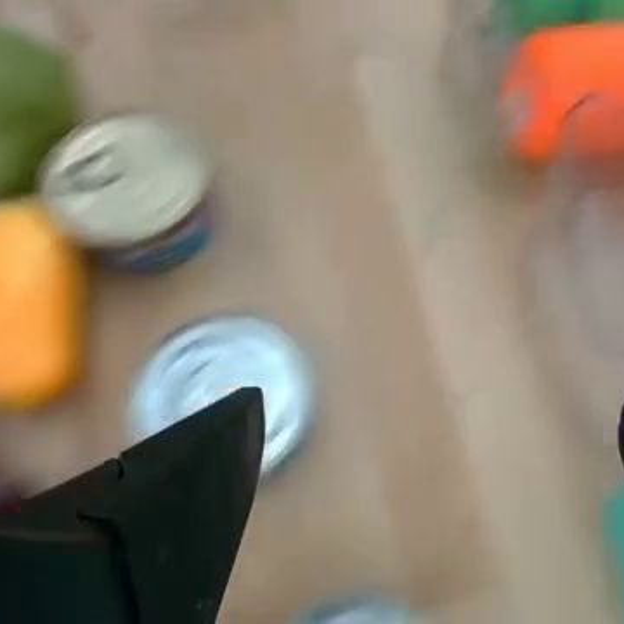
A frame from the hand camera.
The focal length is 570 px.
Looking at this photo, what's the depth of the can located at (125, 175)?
The depth at the can located at (125, 175) is 29.8 centimetres.
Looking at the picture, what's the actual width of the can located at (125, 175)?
Side to side, the width of the can located at (125, 175) is about 8.2 centimetres.
